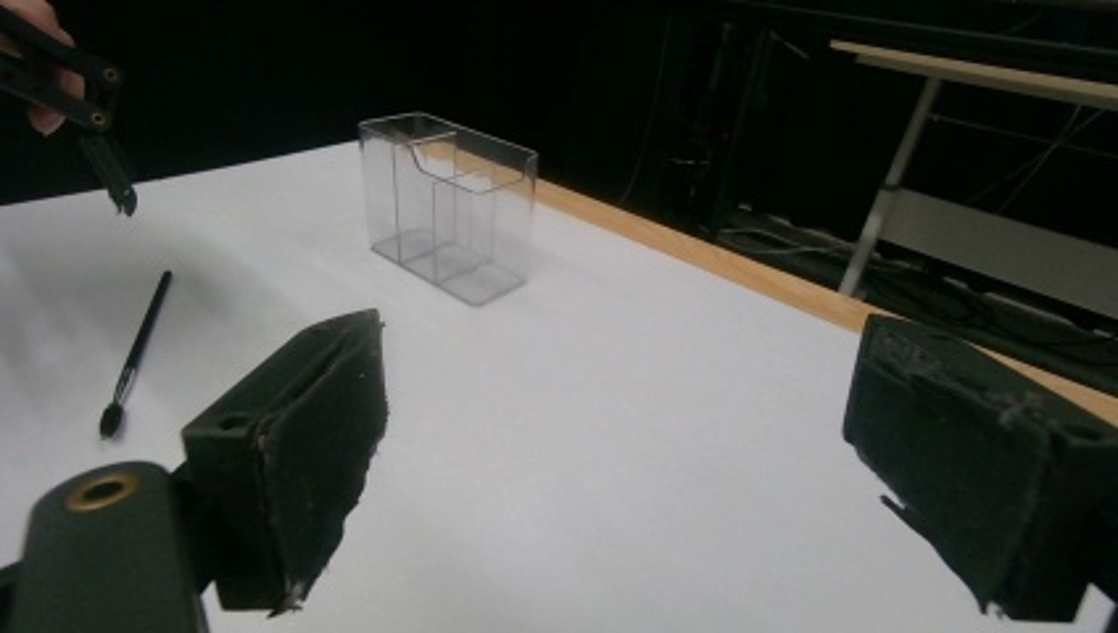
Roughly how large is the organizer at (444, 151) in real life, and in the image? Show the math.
Real span ≈ 12.4 cm
Edge pixels: (437, 283), (450, 123)
Span in pixels = √((450 - 437)² + (283 - 123)²) = 161 px
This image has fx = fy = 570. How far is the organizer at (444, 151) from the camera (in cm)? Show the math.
Distance = focal length × real span / span in pixels = 570 × 12.4 / 161 = 43.9 cm
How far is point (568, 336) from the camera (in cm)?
39.0
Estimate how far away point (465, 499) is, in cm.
27.0
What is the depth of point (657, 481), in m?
0.29
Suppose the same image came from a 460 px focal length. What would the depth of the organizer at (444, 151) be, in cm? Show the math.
Distance = focal length × real span / span in pixels = 460 × 12.4 / 161 = 35.4 cm
